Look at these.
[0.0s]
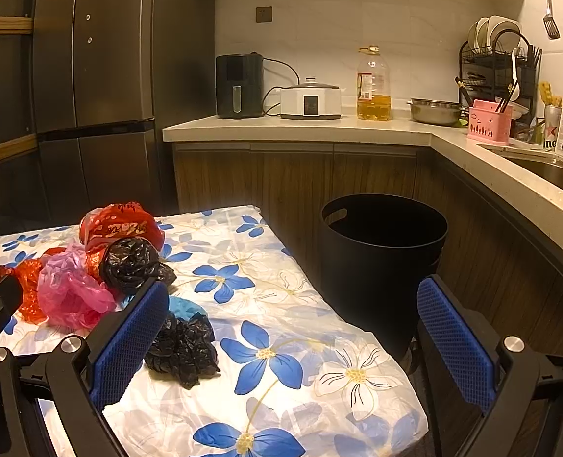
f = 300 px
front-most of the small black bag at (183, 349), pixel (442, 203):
The small black bag at (183, 349).
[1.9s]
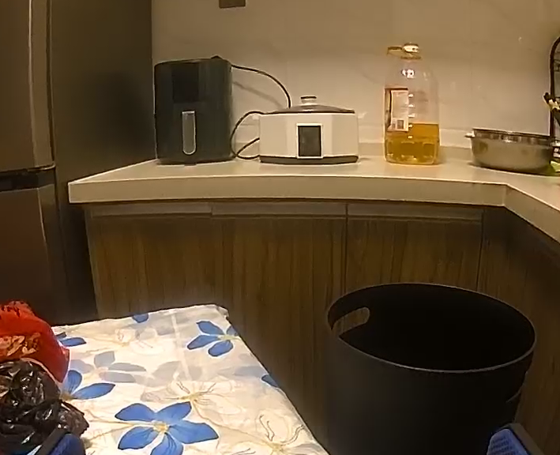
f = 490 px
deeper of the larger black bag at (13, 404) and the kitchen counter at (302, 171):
The kitchen counter.
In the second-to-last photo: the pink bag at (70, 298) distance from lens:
31.2 cm.
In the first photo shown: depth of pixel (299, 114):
116.5 cm.
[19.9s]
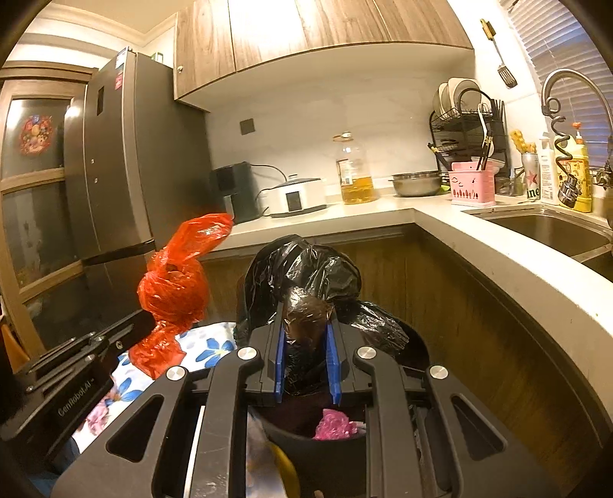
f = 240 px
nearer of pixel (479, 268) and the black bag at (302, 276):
The black bag at (302, 276).
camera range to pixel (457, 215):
47.9 cm.
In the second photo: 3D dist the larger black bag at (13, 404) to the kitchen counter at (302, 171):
84.9 cm.
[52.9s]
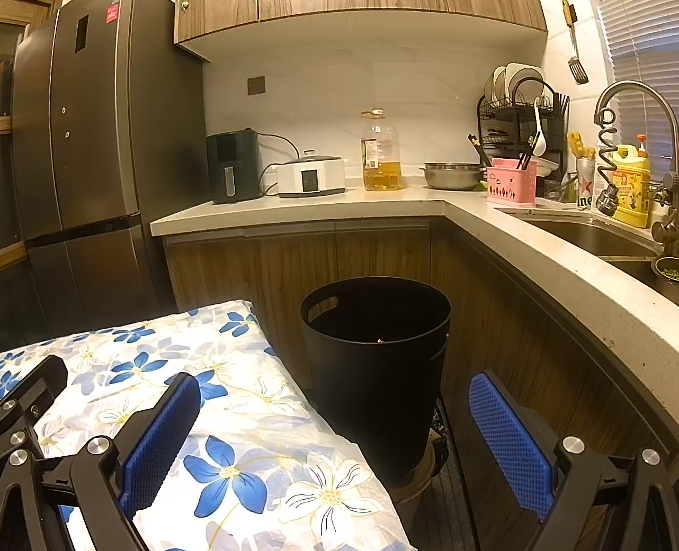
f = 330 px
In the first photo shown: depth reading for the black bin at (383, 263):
40.8 cm.
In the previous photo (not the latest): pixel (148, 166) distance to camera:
80.1 cm.
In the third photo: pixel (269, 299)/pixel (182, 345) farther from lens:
Pixel (182, 345).
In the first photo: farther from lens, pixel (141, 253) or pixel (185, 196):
Pixel (185, 196).
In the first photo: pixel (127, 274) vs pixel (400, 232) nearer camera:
Pixel (127, 274).
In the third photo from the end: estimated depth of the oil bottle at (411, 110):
126.6 cm.
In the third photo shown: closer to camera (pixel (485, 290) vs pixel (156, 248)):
Pixel (485, 290).
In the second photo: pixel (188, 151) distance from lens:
129.9 cm.
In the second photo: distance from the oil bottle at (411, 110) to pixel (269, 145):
39.4 cm.
